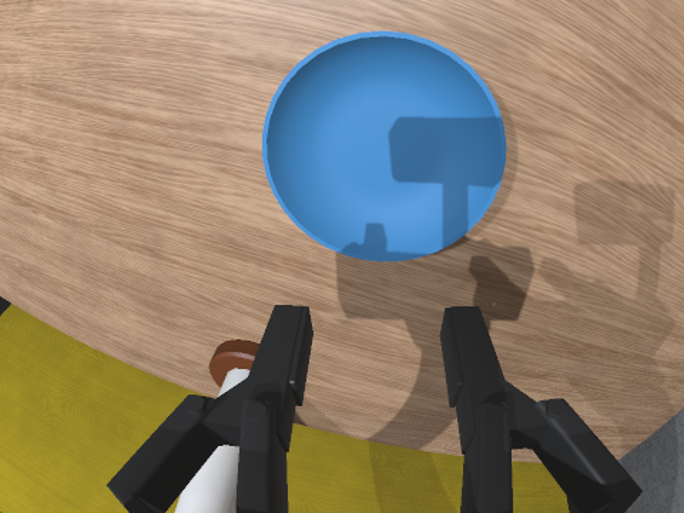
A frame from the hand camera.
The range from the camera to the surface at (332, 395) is 381 mm.
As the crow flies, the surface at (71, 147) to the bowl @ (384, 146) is 268 mm.
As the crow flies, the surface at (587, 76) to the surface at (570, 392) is 329 mm.
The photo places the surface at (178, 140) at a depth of 243 mm.
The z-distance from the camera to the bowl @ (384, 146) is 223 mm.
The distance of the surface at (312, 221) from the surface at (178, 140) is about 118 mm.
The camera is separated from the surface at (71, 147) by 256 mm.
